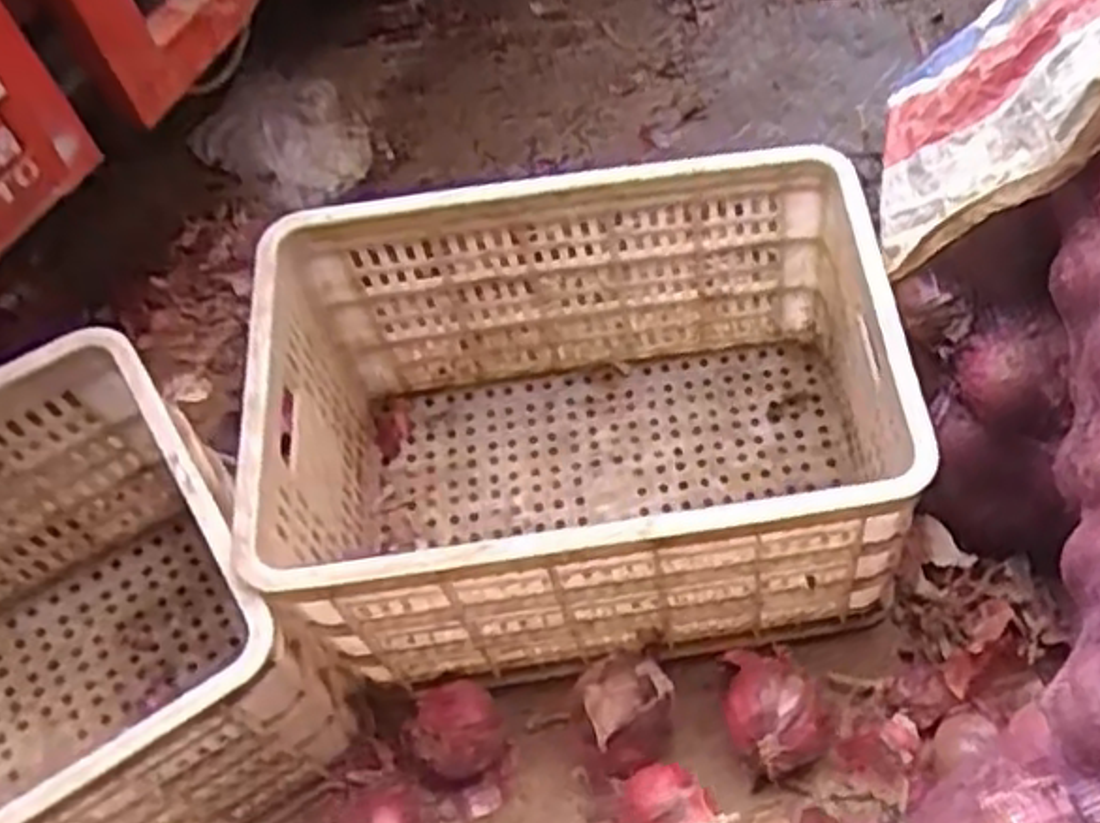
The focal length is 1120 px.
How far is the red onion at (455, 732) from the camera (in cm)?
100.6
